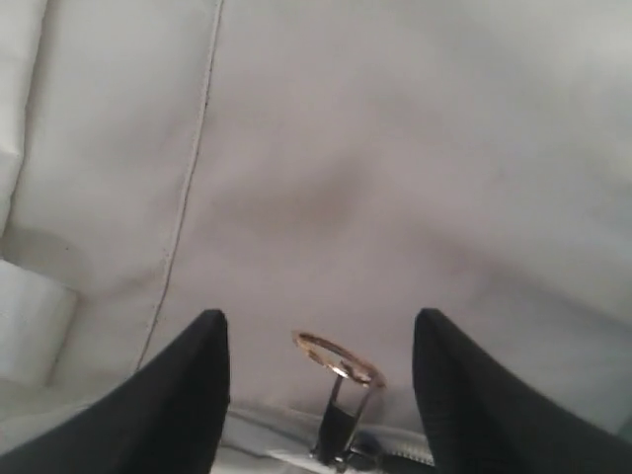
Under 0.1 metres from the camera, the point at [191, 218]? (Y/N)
N
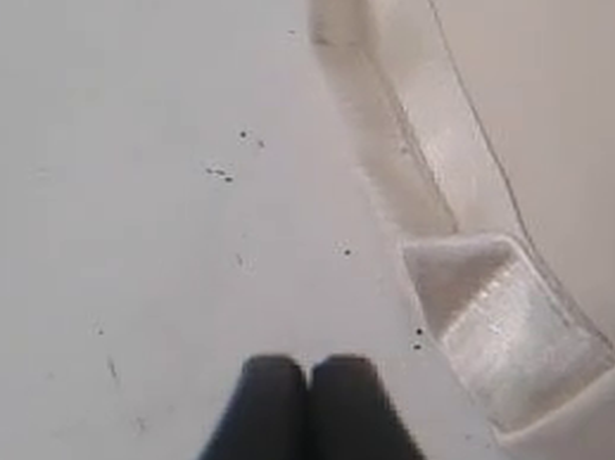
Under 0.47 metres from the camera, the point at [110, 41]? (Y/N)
Y
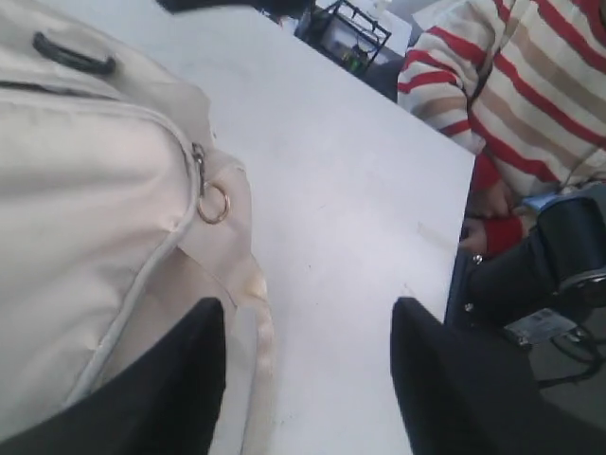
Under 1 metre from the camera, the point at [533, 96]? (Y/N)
Y
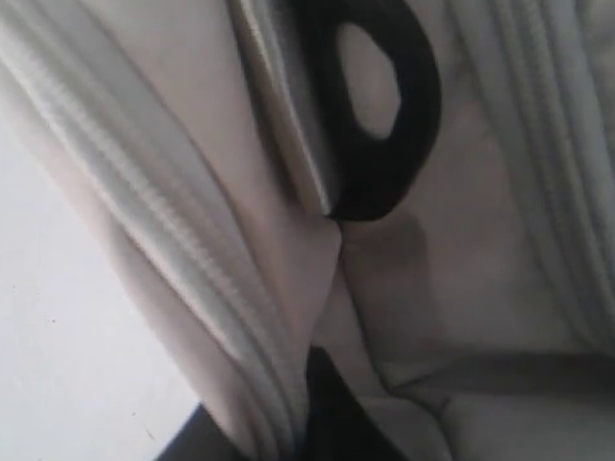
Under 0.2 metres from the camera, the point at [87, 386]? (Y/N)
N
